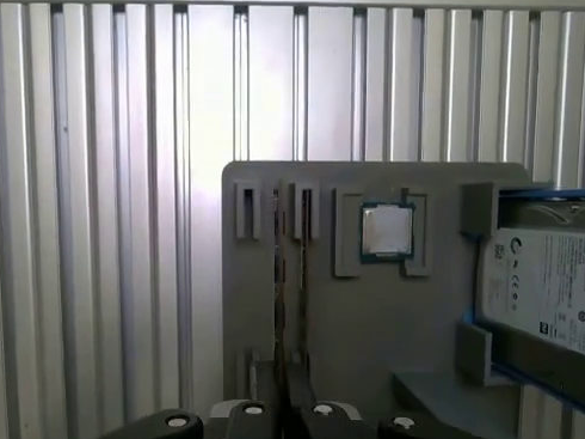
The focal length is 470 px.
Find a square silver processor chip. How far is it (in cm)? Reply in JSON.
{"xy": [387, 221], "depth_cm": 29.8}
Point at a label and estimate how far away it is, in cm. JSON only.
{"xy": [550, 284], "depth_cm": 24.1}
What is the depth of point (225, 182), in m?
0.303
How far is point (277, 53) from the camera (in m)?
0.304
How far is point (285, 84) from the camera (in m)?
0.306
